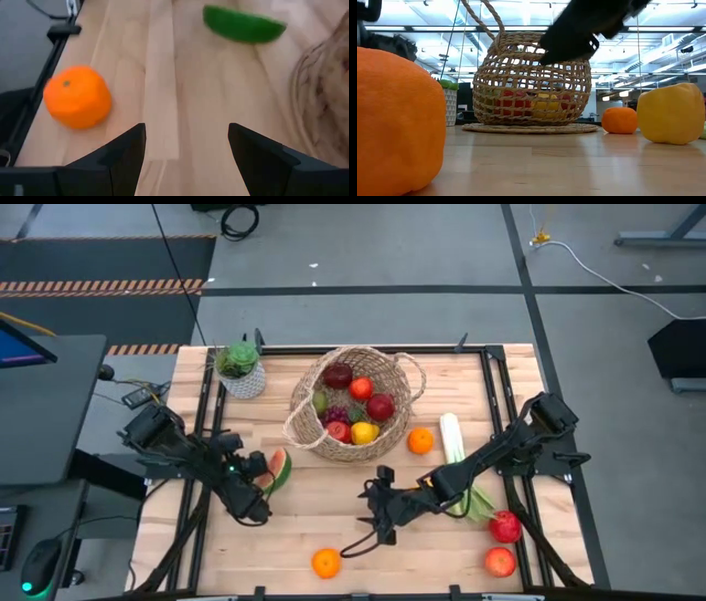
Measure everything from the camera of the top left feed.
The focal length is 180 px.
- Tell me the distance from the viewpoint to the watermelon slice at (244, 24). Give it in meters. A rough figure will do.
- 0.27 meters
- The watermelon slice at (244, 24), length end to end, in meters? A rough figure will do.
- 0.14 meters
